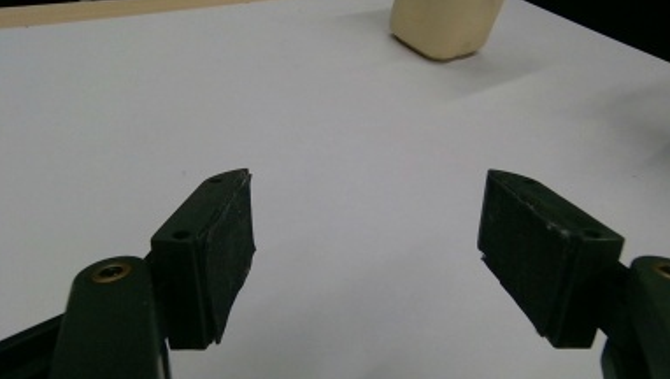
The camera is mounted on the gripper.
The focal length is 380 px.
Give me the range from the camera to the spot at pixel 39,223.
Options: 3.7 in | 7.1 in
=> 7.1 in
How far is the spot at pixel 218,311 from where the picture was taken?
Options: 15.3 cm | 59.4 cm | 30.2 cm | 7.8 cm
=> 7.8 cm
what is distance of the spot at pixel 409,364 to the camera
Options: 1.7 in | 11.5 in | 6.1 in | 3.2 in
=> 6.1 in
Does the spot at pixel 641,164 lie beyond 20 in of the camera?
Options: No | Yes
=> No
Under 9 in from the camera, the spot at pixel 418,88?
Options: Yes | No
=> No
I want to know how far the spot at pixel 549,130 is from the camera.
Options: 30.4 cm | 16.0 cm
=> 30.4 cm
